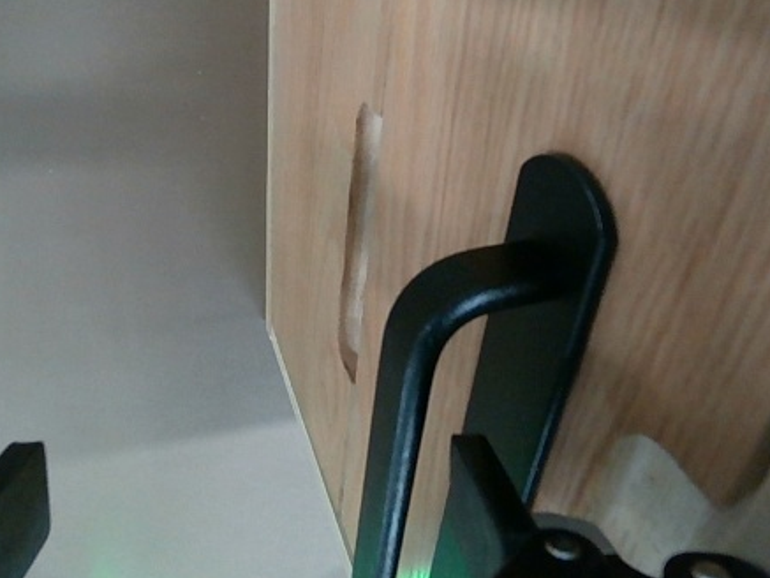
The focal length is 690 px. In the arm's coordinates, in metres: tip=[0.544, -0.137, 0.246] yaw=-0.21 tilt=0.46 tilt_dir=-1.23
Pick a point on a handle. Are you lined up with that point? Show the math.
Handle: pixel (397, 400)
Where the gripper would land: (155, 66)
Error right in the image ≈ 0.028 m
Error up in the image ≈ 0.020 m, ignoring height (the point only appears below the landing spot because of the viewpoint)
Image right, in the arm's axes = (cos(yaw), sin(yaw)) = (cos(-0.21), sin(-0.21)) = (0.978, -0.208)
Image up, in the arm's axes = (-sin(yaw), cos(yaw)) = (0.208, 0.978)
Move = error right × image right + error up × image up = 0.028 × (0.978, -0.208) + 0.020 × (0.208, 0.978) = (0.032, 0.014) m
New position = tip + move = (0.544, -0.137) + (0.032, 0.014) = (0.576, -0.123) m
Distance to move = √(0.032² + 0.014²) = 0.035 m
Lined up (within 0.02 m)? 0.035 ≥ 0.02, so no
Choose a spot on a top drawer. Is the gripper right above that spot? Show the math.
Top drawer: pixel (573, 83)
Where the gripper would land: (155, 66)
Error right in the image ≈ 0.065 m
Error up in the image ≈ 0.081 m, ignoring height (the point only appears below the landing spot because of the viewpoint)
Image right, in the arm's axes = (cos(yaw), sin(yaw)) = (cos(-0.21), sin(-0.21)) = (0.978, -0.208)
Image up, in the arm's axes = (-sin(yaw), cos(yaw)) = (0.208, 0.978)
Move = error right × image right + error up × image up = 0.065 × (0.978, -0.208) + 0.081 × (0.208, 0.978) = (0.080, 0.066) m
New position = tip + move = (0.544, -0.137) + (0.080, 0.066) = (0.624, -0.071) m
Distance to move = √(0.080² + 0.066²) = 0.104 m
Lined up (within 0.02 m)? 0.104 ≥ 0.02, so no
